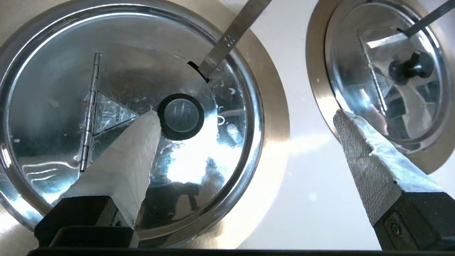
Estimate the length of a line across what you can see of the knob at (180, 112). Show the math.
Physical size ~ 4.5 cm
Edges: (175, 93), (187, 139)
Size in pixels = sqrt((187 - 175)**2 + (139 - 93)**2) = 48 px
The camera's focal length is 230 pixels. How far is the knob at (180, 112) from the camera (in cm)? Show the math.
Depth = focal length * physical size / size in pixels = 230 * 4.5 / 48 = 21.6 cm
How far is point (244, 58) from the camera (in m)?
0.272
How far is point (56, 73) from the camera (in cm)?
21.0
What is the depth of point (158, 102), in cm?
23.3
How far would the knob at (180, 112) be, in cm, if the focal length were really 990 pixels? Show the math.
Depth = focal length * physical size / size in pixels = 990 * 4.5 / 48 = 92.8 cm
